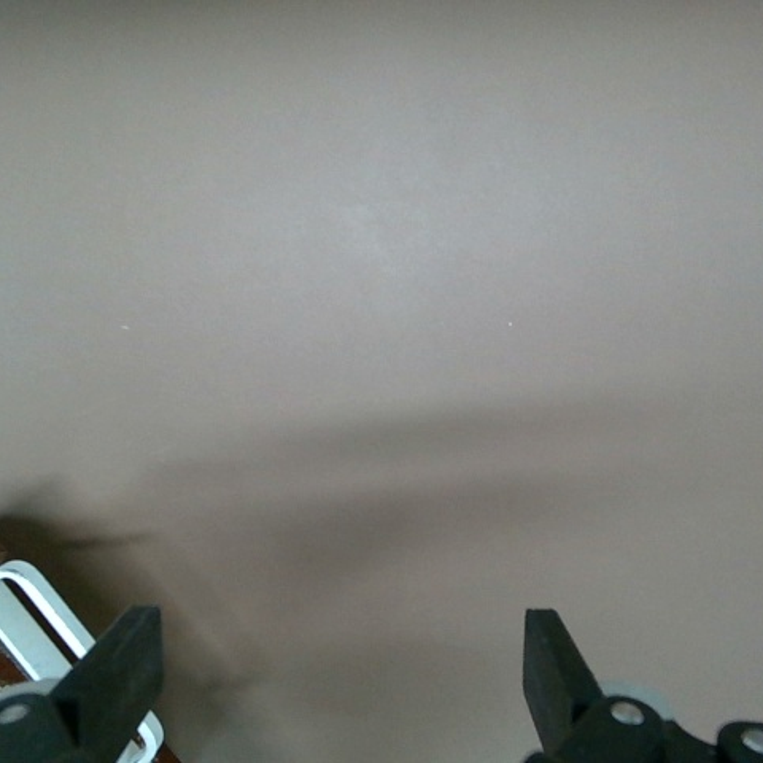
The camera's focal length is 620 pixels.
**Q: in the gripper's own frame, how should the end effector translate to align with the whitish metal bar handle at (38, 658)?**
Translate 21.1cm to the left and 15.9cm down.

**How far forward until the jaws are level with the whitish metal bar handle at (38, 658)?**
About 21.2cm.

